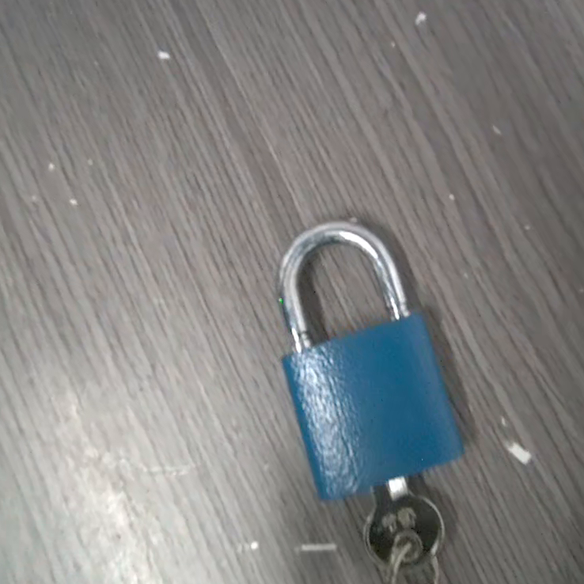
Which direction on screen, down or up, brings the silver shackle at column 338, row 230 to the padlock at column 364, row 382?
Down.

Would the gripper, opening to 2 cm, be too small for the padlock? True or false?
True.

